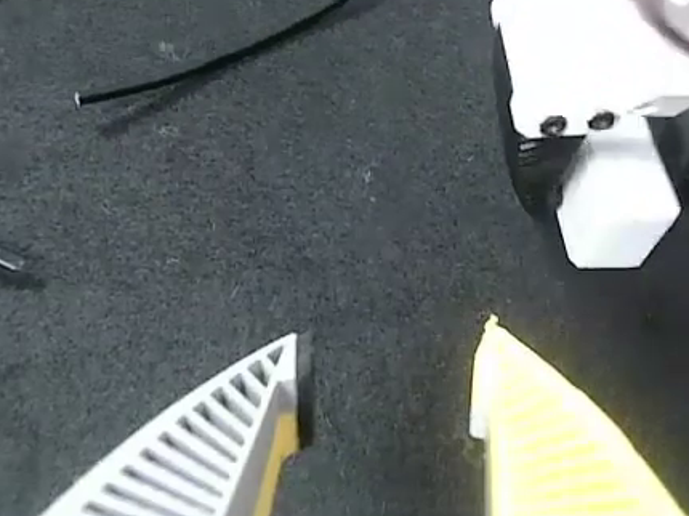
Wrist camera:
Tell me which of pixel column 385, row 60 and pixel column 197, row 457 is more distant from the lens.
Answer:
Pixel column 385, row 60.
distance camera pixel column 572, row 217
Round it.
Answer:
8 in.
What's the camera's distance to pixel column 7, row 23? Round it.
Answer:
10 in.
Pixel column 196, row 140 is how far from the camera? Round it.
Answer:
9 in.
